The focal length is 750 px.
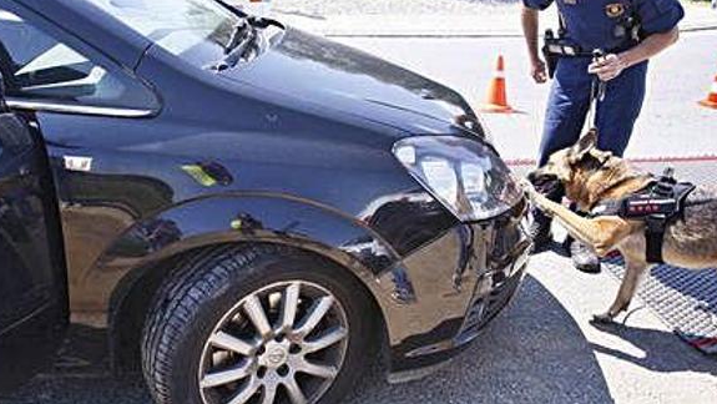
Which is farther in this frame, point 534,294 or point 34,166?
point 534,294

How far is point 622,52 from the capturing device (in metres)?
3.54

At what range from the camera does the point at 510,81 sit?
29.8 feet

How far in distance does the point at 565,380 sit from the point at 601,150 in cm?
135

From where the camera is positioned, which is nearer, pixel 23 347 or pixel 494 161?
pixel 23 347

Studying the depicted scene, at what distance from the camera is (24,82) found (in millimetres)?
2059

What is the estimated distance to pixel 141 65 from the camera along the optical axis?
82.4 inches

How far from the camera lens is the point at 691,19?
19704mm

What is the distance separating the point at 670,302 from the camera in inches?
141

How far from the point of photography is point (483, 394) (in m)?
2.80

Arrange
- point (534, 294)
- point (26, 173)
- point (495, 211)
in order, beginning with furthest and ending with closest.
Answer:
point (534, 294), point (495, 211), point (26, 173)

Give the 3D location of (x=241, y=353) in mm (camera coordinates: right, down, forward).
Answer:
(-359, 463, 2271)

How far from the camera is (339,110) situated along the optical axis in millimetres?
2306

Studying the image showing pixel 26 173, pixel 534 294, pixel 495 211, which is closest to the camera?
pixel 26 173

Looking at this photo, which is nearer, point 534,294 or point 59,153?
point 59,153

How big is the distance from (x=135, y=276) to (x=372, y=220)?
0.71 metres

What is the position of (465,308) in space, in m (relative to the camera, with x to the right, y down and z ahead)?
(0.35, 0.35, 2.49)

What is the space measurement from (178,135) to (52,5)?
51 centimetres

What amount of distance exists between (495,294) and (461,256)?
27 centimetres

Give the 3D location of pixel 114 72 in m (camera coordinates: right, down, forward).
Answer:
(-0.69, -0.36, 2.08)

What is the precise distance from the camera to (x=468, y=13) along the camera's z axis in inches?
704

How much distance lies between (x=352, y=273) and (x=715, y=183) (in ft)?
12.7

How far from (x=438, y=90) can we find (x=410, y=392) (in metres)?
1.16
